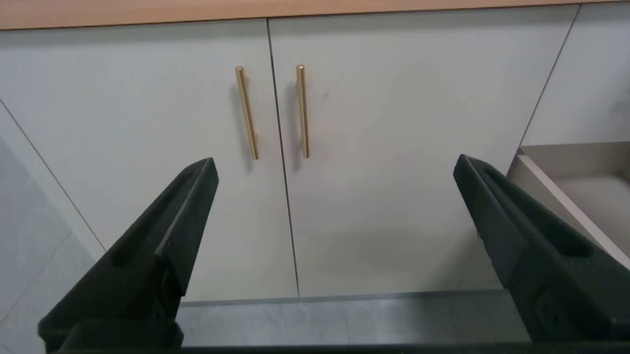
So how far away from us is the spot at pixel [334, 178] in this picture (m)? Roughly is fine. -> It's roughly 0.56 m from the lens.
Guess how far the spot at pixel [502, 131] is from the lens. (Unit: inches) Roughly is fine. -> It's roughly 20 in from the lens.
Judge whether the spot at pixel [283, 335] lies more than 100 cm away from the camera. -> Nope
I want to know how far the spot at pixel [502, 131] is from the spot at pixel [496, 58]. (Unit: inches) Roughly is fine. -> I'd say 5 in.
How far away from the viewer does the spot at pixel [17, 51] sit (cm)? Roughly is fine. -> 42 cm, roughly.
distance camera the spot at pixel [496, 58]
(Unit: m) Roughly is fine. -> Roughly 0.43 m.
